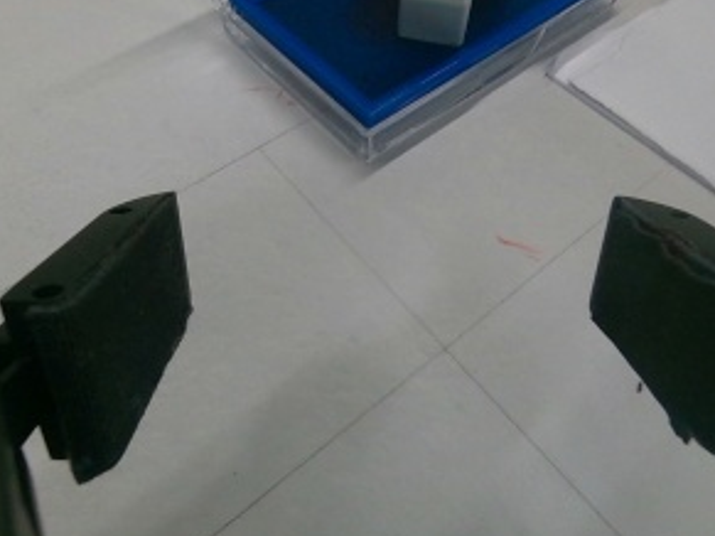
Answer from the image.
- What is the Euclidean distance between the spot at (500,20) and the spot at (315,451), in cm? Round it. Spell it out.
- sixteen centimetres
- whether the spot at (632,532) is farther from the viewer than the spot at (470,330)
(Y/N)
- N
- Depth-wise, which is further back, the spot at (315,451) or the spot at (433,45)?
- the spot at (433,45)
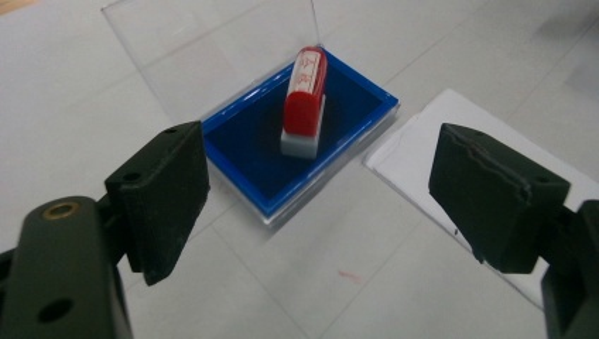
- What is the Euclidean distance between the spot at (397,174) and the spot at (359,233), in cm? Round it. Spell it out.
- five centimetres
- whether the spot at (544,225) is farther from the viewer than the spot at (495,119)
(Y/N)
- N
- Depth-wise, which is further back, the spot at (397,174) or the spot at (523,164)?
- the spot at (397,174)
